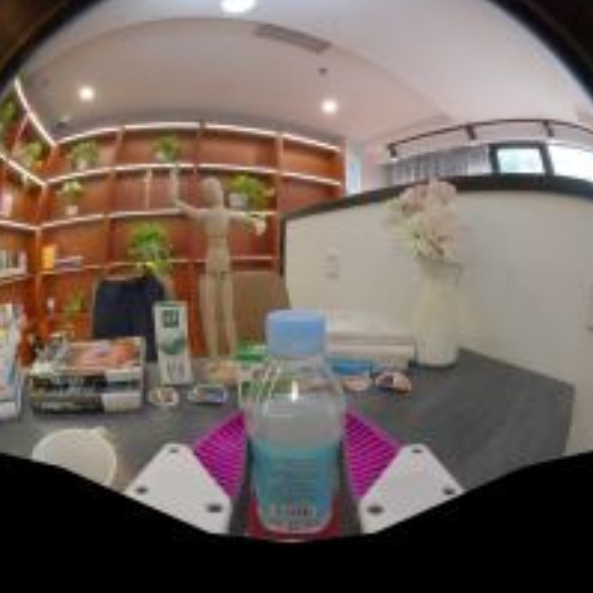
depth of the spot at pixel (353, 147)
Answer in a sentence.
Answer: The estimated depth of the spot at pixel (353, 147) from the camera is 2.645 m.
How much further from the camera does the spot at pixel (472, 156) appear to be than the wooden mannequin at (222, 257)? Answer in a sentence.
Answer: The spot at pixel (472, 156) is farther from the camera than the wooden mannequin at (222, 257) by 1.374 m.
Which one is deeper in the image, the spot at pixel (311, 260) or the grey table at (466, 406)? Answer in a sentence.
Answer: Between the grey table at (466, 406) and the spot at pixel (311, 260), the object deeper in the scene is the spot at pixel (311, 260).
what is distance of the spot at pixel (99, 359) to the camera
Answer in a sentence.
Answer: In camera coordinates, the spot at pixel (99, 359) has a depth of 0.321 m.
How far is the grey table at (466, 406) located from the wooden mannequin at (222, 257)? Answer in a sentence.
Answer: Going straight from the grey table at (466, 406) to the wooden mannequin at (222, 257) covers 0.427 m.
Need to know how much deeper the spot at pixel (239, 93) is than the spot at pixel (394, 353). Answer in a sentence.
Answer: Measured from the camera, the spot at pixel (239, 93) sits behind the spot at pixel (394, 353) by 1.271 m.
